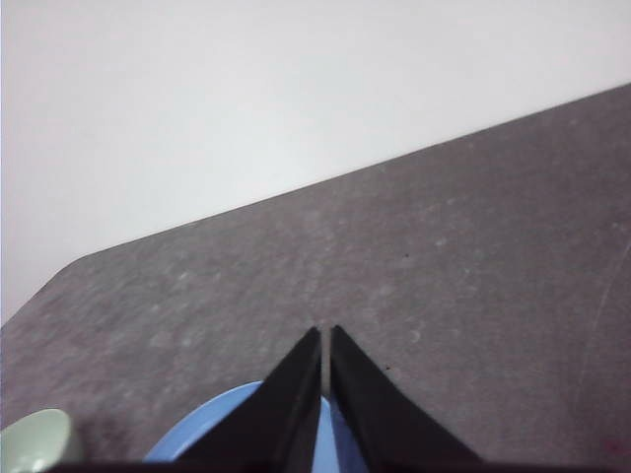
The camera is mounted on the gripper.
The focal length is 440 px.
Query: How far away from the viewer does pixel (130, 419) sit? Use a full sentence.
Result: Pixel (130, 419) sits 0.470m from the camera.
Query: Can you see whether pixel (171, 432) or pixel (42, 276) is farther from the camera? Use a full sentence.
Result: As for pixel (171, 432) and pixel (42, 276), the farther away is pixel (42, 276).
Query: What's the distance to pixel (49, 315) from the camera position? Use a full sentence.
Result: Pixel (49, 315) lies at roughly 0.795m from the camera.
